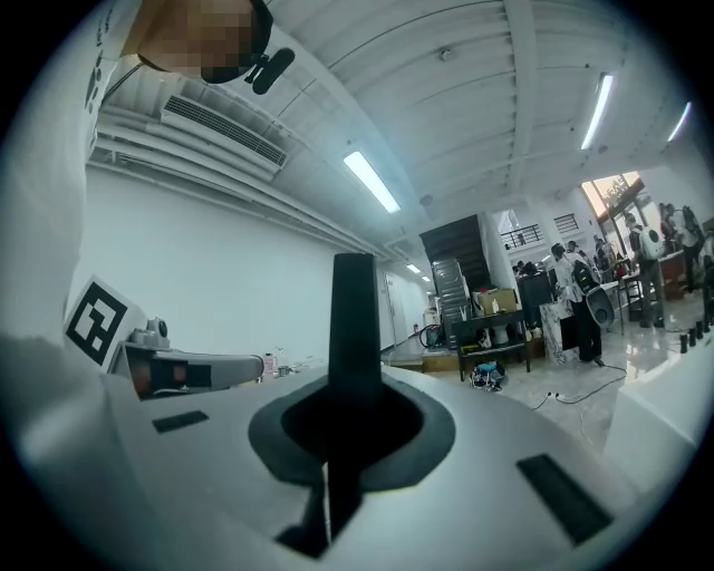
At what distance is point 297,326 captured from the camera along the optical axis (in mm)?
1962

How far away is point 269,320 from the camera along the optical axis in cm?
169.4

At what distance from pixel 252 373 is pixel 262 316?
176.4cm

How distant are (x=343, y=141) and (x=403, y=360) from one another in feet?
11.084

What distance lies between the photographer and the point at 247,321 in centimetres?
149.7

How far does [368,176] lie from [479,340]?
3094 mm

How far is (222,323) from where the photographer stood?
129.9 cm

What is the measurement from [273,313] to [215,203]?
1.398 metres

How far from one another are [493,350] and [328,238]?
3005 millimetres

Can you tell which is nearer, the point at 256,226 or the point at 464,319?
the point at 256,226

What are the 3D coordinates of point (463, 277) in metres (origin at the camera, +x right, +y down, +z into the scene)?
(1.984, -0.116, 2.800)

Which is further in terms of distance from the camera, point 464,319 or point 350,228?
point 350,228

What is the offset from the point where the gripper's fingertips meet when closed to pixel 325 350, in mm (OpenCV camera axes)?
(-412, 876, 2108)

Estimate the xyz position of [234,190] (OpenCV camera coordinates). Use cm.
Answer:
(-123.6, -95.6, 138.2)

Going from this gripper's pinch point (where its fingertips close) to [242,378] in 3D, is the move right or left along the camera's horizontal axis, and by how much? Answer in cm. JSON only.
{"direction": "left", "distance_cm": 10.2}

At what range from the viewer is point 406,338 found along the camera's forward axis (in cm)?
489.9

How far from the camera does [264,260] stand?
1.823 m

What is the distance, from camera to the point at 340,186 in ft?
6.902

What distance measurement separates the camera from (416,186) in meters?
2.212

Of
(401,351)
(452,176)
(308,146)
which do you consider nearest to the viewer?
(308,146)

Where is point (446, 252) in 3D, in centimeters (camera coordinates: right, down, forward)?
(208.8, -70.7, 356.6)

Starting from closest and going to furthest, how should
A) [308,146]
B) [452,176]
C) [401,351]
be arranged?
[308,146], [452,176], [401,351]

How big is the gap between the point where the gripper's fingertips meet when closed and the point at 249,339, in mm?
1783

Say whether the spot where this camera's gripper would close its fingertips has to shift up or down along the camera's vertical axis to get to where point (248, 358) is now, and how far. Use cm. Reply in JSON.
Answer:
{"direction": "down", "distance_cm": 2.2}

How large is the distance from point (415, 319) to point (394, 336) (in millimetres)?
2251

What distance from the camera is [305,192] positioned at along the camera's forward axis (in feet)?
6.856

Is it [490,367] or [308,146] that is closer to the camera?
[308,146]
